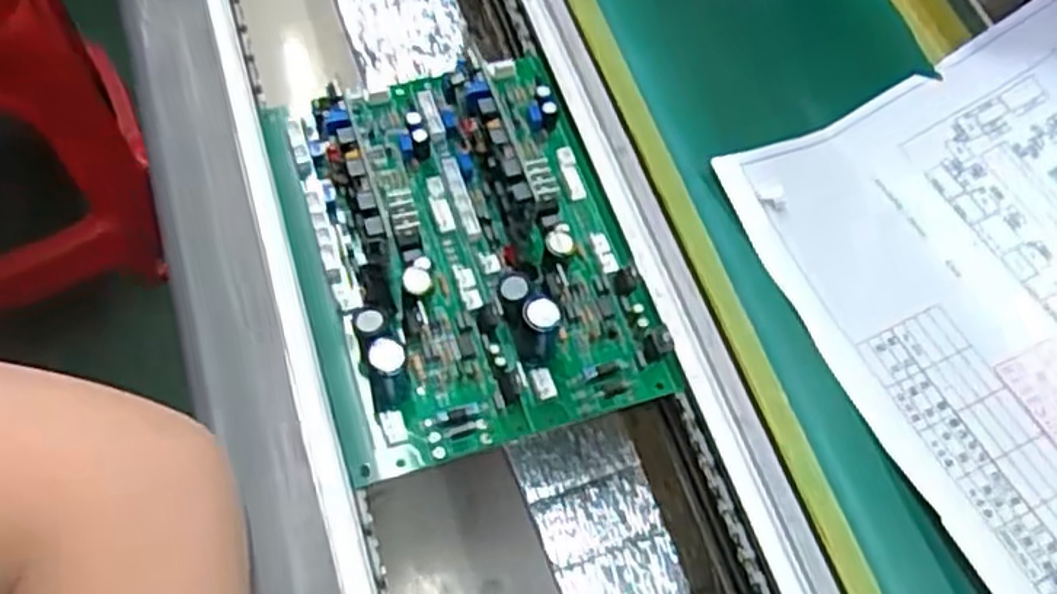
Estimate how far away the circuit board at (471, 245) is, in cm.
37.0
